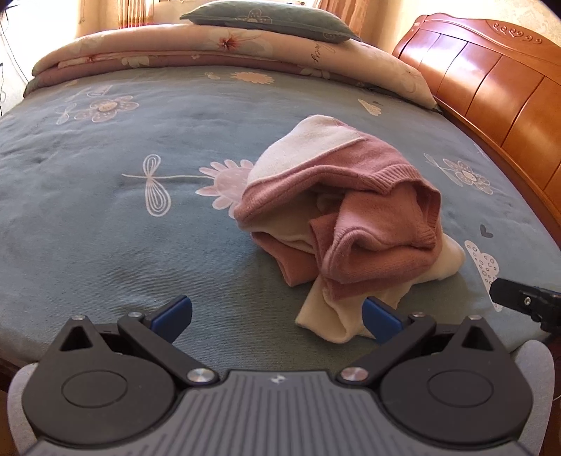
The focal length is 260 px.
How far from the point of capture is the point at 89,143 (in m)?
0.38

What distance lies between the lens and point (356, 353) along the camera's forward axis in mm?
218

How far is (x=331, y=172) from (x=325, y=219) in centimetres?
4.3

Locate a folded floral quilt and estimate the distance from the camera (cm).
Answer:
(210, 52), 79.3 cm

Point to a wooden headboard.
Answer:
[491, 87]

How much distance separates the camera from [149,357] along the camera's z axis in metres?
0.07

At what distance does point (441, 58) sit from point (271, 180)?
144.6 centimetres

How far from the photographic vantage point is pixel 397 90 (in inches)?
35.64

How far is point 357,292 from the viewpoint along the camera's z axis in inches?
8.62

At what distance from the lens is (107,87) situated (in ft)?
1.95

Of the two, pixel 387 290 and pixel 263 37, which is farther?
pixel 263 37

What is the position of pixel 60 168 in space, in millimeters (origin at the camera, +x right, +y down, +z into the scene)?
(-373, -117, 321)

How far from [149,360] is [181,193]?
0.28 metres

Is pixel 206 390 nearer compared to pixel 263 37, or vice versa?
pixel 206 390

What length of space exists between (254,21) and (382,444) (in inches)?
45.04

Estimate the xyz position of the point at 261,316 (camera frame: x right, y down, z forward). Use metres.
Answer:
(-0.015, 0.073, 0.233)

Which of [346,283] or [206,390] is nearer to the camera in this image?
[206,390]

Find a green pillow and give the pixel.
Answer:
[266, 17]

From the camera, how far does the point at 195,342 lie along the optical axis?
0.21 m

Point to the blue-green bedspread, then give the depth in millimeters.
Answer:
[122,218], 278 millimeters

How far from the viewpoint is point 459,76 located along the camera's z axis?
83.7cm

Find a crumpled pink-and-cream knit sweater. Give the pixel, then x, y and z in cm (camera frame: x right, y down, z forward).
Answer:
[350,218], at (5.9, -1.5, 20.3)
